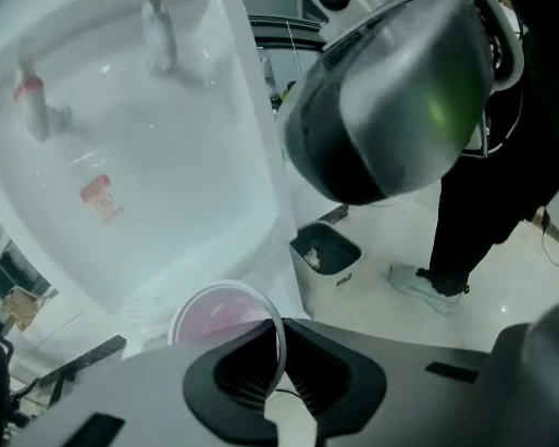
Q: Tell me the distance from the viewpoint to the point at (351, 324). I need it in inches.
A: 20.0 inches
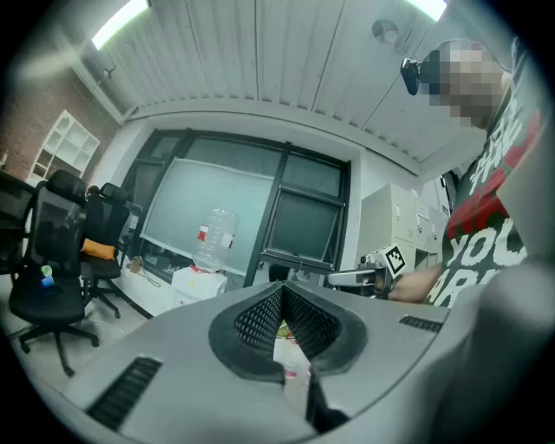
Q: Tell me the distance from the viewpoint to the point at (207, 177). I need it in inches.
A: 62.0 inches
